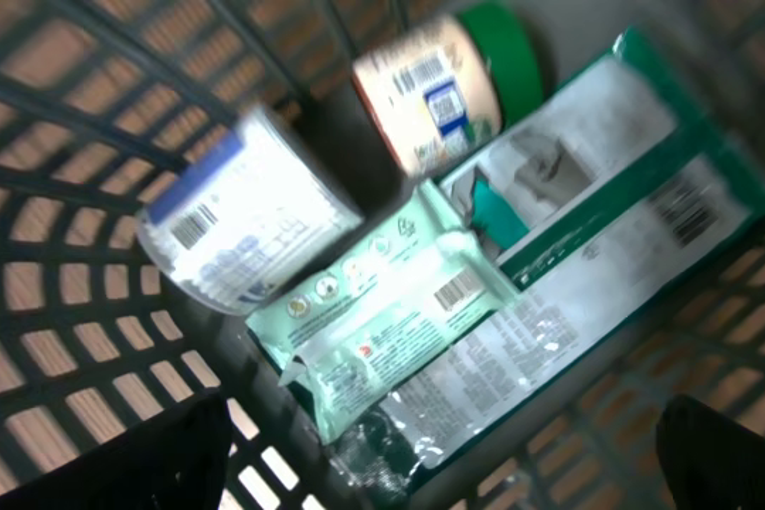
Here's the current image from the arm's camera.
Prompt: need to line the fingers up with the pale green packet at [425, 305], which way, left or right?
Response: Left

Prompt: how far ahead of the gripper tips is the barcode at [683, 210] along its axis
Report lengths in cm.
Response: 18.2 cm

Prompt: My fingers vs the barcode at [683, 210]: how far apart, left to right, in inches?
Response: Right 5.4 in

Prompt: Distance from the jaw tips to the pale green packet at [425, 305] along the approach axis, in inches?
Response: 5.6 in

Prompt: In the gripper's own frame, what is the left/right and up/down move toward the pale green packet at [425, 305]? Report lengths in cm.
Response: Left 1.2 cm / down 6.3 cm

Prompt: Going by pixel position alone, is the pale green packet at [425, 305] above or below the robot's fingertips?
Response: Above

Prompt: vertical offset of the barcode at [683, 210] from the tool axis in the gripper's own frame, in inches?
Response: Down 0.9 in

